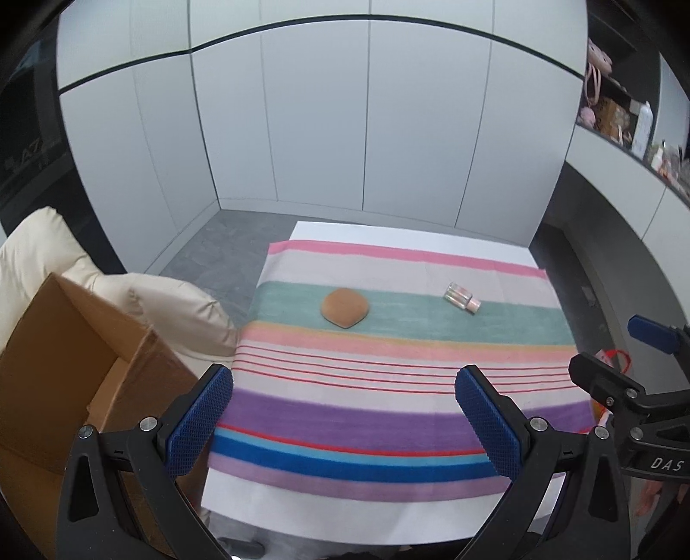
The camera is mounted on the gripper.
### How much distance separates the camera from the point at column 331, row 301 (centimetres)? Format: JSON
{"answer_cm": 38.6}

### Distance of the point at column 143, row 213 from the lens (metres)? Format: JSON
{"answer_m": 0.916}

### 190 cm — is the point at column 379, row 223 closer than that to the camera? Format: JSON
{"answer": true}

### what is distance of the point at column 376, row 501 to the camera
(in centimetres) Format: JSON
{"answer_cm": 21.6}

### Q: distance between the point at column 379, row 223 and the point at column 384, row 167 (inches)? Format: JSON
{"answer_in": 12.1}

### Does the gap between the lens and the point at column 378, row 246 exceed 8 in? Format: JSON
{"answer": true}

